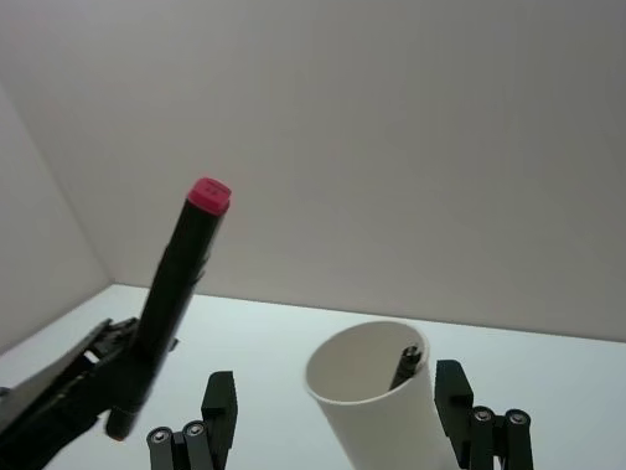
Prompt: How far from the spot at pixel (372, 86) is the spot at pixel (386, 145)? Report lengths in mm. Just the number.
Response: 58

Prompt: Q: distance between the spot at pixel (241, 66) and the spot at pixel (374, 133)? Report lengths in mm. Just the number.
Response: 165

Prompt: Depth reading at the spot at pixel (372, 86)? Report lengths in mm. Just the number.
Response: 441

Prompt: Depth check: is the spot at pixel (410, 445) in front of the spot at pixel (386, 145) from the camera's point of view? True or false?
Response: True

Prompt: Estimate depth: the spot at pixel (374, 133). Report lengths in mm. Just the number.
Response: 467

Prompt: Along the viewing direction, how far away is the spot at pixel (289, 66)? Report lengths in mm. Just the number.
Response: 482

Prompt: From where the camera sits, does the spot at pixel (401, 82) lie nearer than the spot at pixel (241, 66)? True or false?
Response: True

